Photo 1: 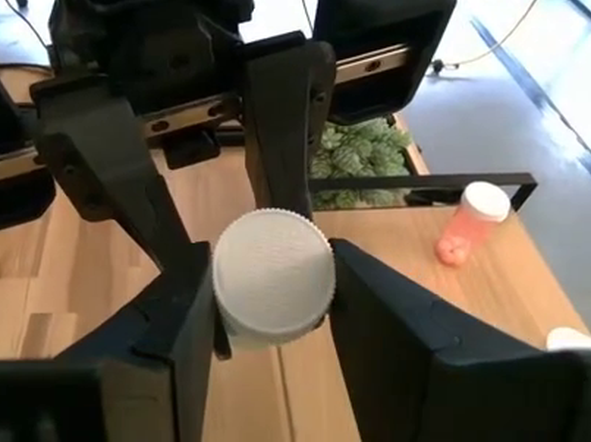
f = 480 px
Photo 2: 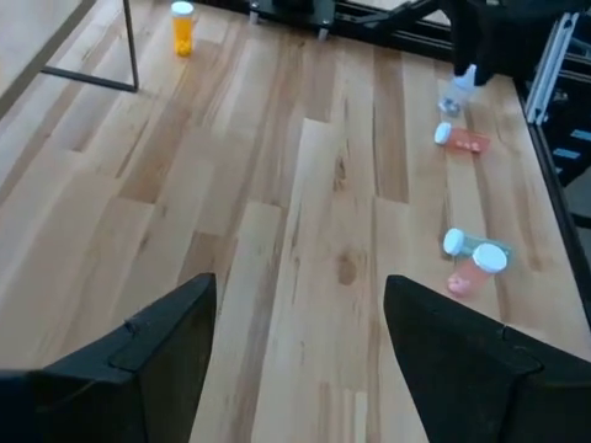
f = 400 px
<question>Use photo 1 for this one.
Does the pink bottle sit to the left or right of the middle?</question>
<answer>Right</answer>
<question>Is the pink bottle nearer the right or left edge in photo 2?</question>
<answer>Right</answer>
